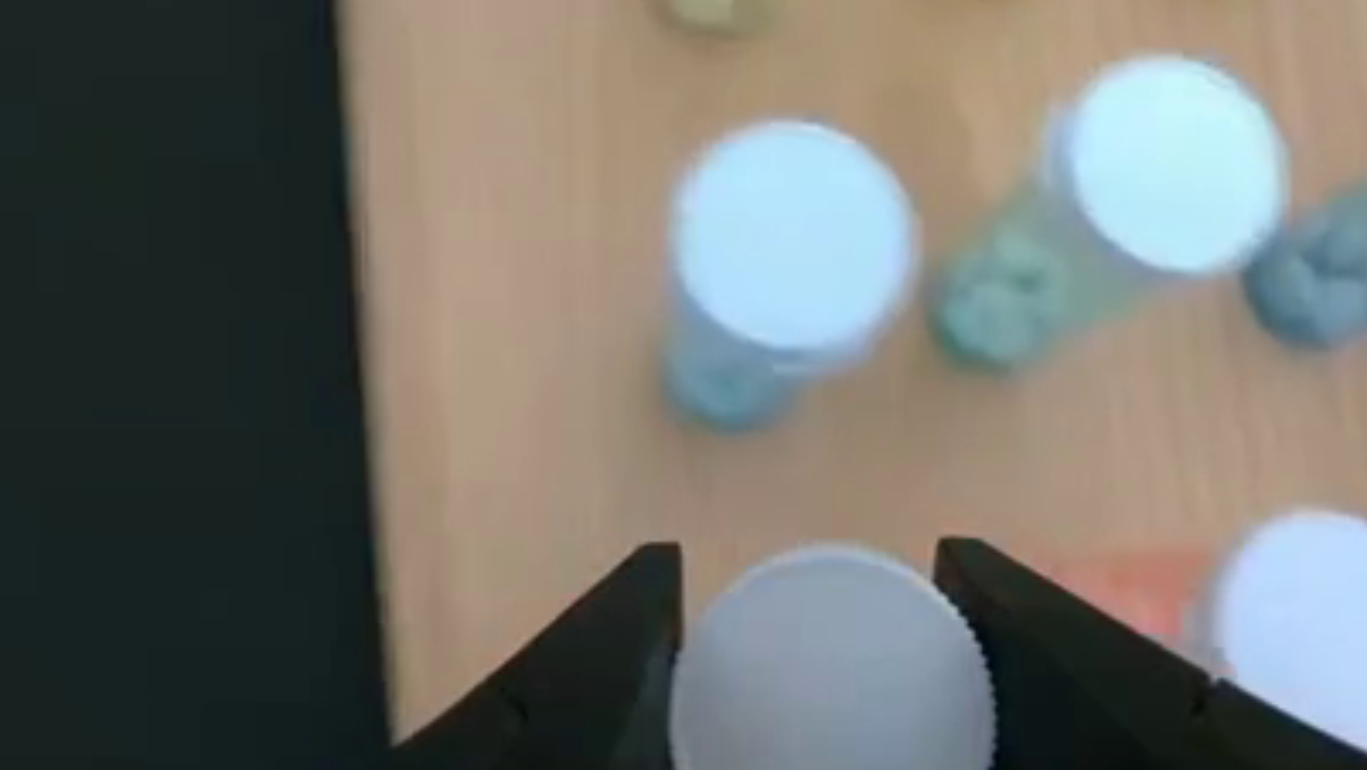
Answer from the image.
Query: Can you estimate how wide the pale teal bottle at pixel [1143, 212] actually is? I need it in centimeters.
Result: Maybe 2.5 cm.
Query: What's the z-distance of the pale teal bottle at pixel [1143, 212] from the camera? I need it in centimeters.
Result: Looks like 12.6 cm.
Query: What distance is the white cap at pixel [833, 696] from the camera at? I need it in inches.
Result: Looks like 3.5 in.
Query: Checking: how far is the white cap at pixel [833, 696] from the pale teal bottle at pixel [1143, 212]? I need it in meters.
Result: About 0.071 m.
